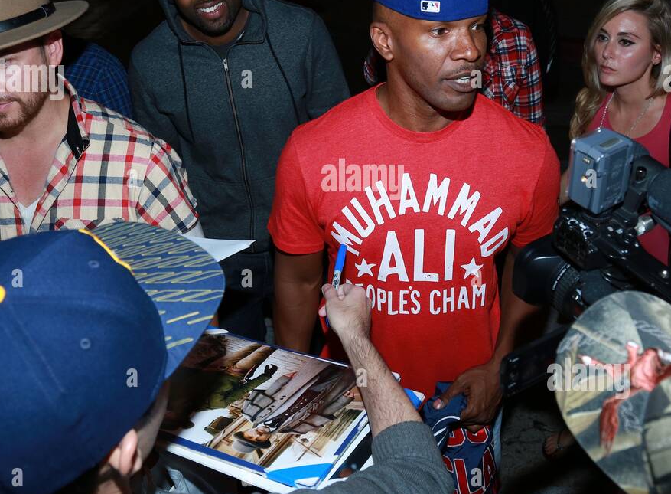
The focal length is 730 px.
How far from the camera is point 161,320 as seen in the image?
1650mm

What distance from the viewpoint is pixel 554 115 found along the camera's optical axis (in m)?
7.78

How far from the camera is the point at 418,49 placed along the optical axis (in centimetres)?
233

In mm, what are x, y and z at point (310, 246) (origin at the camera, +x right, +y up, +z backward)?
(-88, 3, -2560)

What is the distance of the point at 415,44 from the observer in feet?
7.63

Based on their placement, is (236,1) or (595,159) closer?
(595,159)

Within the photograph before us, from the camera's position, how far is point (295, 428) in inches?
76.7

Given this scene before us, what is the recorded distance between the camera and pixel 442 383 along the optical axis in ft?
8.77

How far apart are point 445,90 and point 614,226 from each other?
84 centimetres

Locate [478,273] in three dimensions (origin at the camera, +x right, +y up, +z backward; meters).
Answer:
(0.49, -0.09, -2.50)

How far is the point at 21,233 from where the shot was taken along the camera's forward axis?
262 cm

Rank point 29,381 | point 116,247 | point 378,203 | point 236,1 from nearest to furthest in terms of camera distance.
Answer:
point 29,381
point 116,247
point 378,203
point 236,1

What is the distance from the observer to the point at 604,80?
3.39 m

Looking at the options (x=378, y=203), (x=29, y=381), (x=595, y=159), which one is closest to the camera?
(x=29, y=381)

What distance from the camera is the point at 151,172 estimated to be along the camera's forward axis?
102 inches

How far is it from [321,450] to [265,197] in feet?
5.53

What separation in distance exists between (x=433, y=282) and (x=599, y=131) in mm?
946

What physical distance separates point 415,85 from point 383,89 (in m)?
0.19

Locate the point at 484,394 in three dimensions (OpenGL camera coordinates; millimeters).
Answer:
(505, -499, -2468)

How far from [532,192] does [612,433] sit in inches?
49.0

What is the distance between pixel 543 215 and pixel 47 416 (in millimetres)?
1753

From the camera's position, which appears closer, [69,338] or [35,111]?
[69,338]

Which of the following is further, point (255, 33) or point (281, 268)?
point (255, 33)
